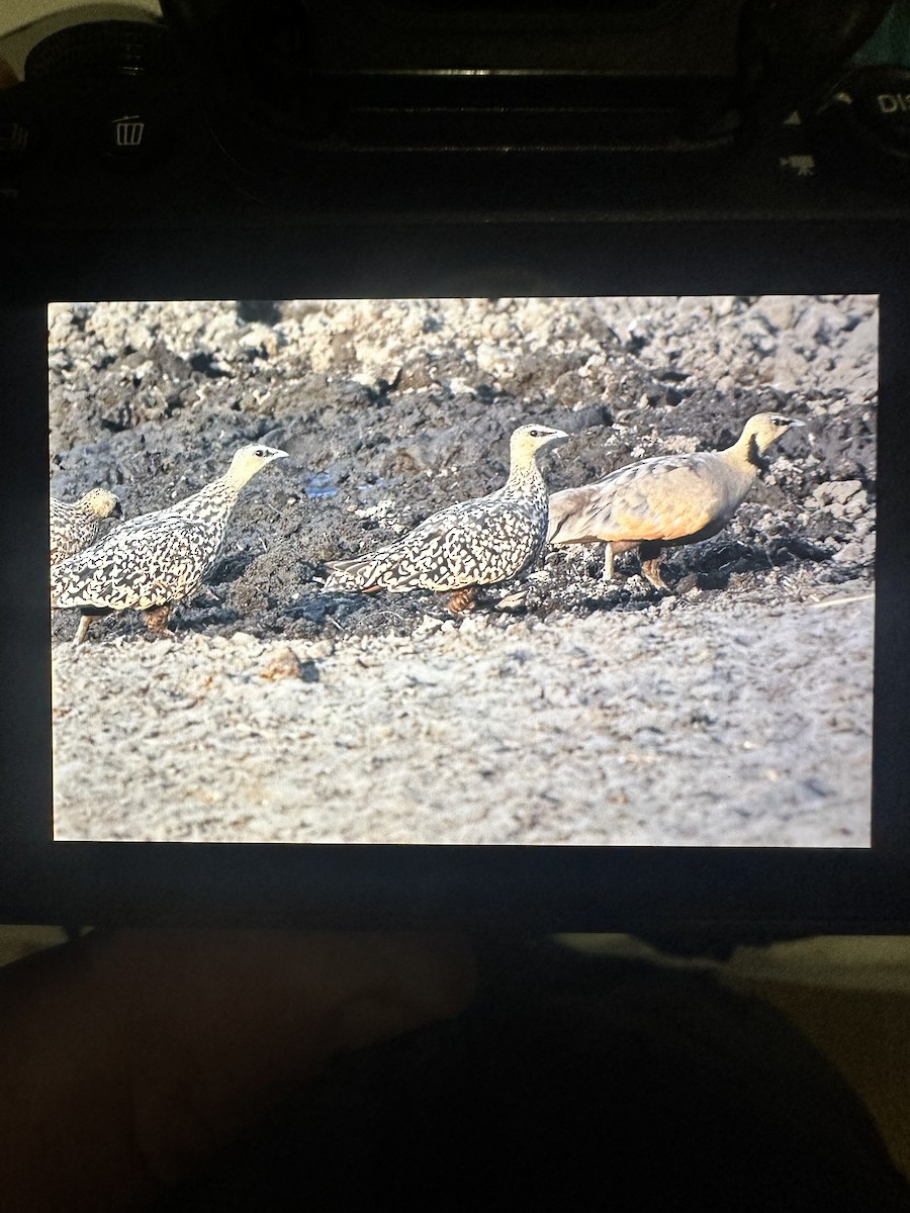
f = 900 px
the displayed photograph length (cm) ... 6
the displayed photograph depth (from camera) (cm) ... 7
